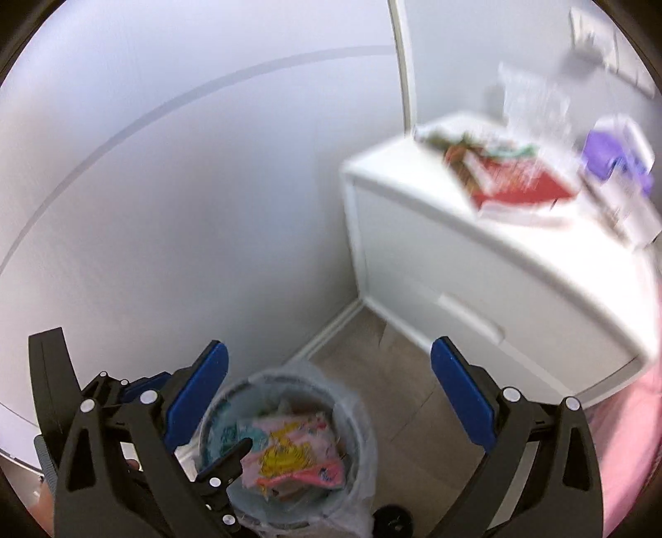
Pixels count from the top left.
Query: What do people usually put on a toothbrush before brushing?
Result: Toothpaste
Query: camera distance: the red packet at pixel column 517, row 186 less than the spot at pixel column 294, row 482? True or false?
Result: True
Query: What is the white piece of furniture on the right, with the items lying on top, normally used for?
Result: It is used for storing things and for putting items on top.
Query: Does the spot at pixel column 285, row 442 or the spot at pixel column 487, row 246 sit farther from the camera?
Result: The spot at pixel column 285, row 442
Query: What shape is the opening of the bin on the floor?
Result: Round
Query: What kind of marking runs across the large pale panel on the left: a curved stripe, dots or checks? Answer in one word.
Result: Stripe
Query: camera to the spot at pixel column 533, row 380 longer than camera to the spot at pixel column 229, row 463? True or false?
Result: True
